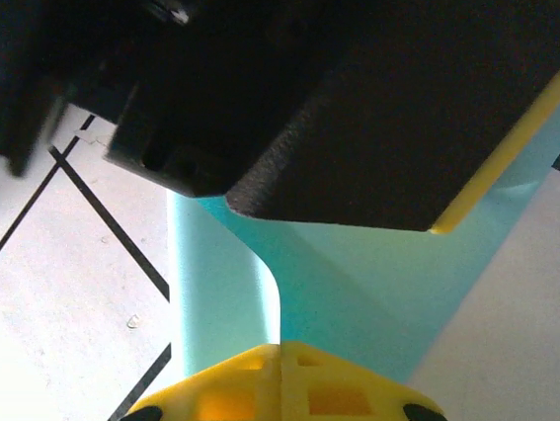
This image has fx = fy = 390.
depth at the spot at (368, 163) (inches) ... 2.4
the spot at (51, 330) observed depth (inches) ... 5.9
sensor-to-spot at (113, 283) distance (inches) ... 5.6
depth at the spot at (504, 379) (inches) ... 3.6
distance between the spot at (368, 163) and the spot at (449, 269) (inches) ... 2.2
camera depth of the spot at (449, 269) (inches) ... 4.0
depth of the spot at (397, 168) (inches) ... 2.4
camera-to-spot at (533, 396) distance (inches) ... 3.5
